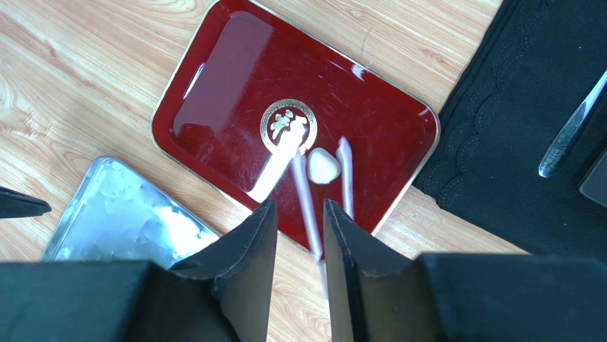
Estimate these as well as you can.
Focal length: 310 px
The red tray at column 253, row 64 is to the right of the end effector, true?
nope
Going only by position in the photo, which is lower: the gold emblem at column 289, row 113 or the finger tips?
the finger tips
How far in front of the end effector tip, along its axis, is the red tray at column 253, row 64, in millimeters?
185mm
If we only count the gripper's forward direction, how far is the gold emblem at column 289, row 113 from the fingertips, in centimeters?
14.6cm
